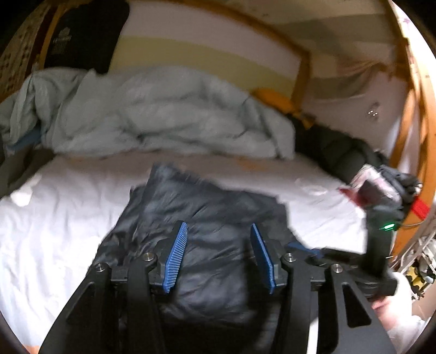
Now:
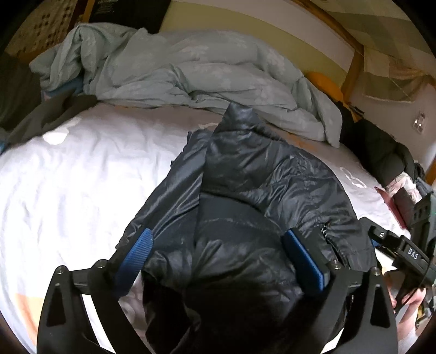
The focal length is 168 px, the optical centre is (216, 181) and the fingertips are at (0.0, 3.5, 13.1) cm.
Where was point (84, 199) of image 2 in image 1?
[56, 261]
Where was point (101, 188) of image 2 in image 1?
[67, 249]
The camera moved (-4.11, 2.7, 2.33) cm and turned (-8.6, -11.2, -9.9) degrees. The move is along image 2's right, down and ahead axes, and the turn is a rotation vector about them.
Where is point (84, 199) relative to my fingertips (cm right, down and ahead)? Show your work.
Match in image 1: (56, 261)
Lens distortion: too large to triangulate
Depth ≈ 15.9 cm
Right of the camera ≈ -16.4 cm
Down from the camera ≈ 2.2 cm
From the fingertips = (right, down, depth) - fingertips = (-16.4, 2.2, 15.9) - (0.0, 3.5, 13.1) = (-16.4, -1.3, 2.8) cm
Between the fingers? no
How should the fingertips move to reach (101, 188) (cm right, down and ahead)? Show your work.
Match in image 1: (67, 249)
Lens distortion: too large to triangulate
Depth ≈ 18.1 cm
Right of the camera ≈ -15.1 cm
Down from the camera ≈ 0.9 cm
From the fingertips = (right, down, depth) - fingertips = (-15.1, 0.9, 18.1) - (0.0, 3.5, 13.1) = (-15.1, -2.6, 5.0) cm
Between the fingers? no
